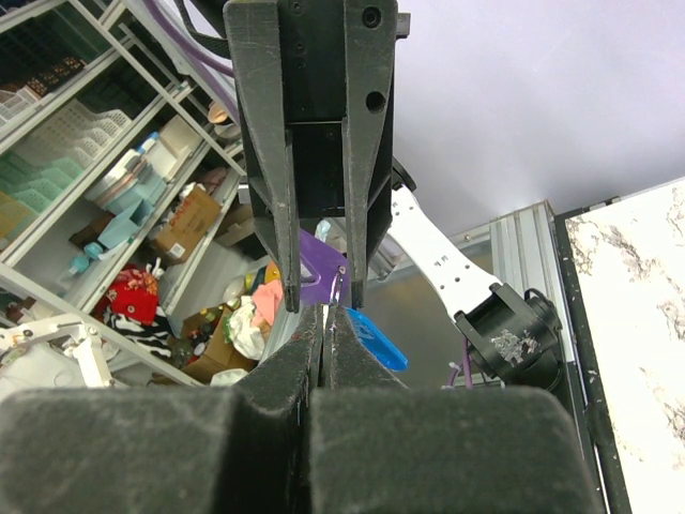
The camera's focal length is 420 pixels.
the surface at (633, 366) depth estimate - 439 millimeters
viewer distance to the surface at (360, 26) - 164 millimeters
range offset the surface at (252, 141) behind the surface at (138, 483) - 140 millimeters
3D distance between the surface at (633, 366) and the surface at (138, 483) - 528 millimeters
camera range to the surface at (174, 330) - 1971 millimeters
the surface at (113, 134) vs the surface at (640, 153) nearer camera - the surface at (640, 153)
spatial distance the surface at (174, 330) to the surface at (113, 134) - 1094 millimeters
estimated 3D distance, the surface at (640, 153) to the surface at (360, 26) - 573 millimeters
